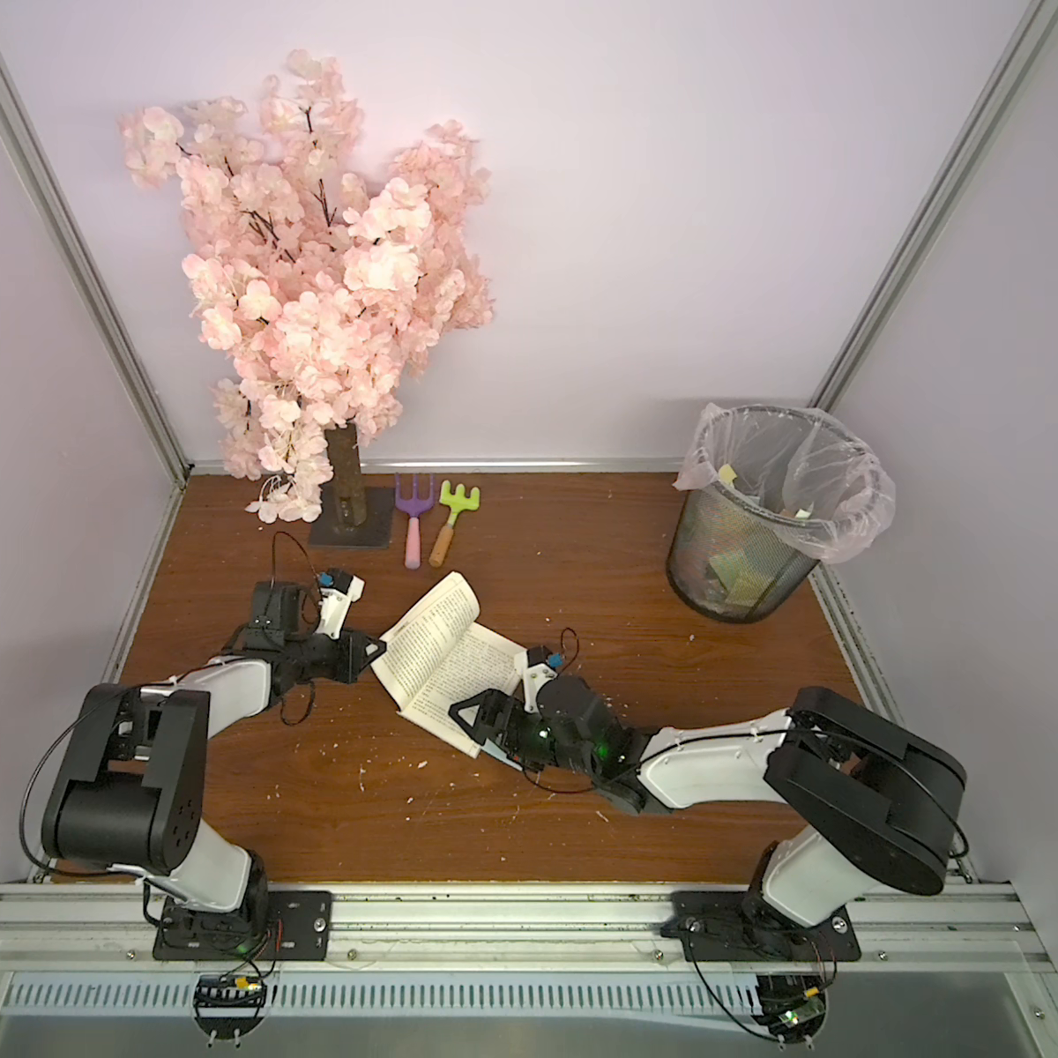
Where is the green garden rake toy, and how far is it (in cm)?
(456, 501), 118.4 cm
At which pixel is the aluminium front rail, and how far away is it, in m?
(469, 928), 0.763 m
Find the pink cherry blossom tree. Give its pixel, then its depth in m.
(316, 287), 0.688 m
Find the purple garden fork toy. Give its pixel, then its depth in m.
(413, 507), 1.169 m
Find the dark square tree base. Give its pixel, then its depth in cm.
(375, 530), 114.6 cm
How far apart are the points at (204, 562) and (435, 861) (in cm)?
62.3
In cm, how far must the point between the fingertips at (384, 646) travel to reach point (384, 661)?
2.2
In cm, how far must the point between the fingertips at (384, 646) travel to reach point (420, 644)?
5.2
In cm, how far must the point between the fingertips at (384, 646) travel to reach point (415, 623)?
5.5
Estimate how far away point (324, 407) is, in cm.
73.0
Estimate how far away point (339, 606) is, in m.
0.863
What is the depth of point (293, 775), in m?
0.873
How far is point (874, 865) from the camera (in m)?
0.462
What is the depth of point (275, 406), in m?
0.717
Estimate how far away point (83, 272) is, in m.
0.936
